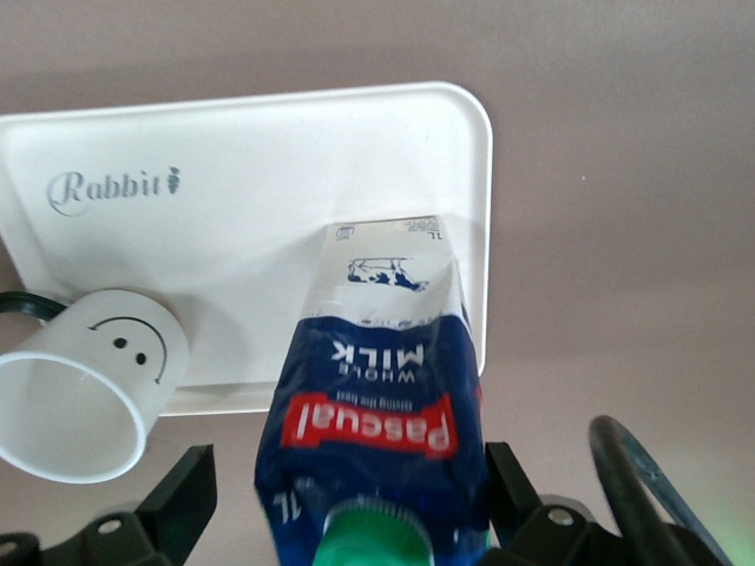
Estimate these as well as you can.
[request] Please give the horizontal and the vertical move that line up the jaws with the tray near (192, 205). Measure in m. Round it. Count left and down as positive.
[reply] (0.11, -0.09)
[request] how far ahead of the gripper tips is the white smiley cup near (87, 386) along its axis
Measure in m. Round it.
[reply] 0.13
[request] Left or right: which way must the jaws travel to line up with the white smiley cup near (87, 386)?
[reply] left
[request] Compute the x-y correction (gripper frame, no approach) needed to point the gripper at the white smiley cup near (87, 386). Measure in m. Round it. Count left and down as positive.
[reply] (0.18, 0.02)
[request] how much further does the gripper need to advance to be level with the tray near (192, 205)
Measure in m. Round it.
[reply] 0.14
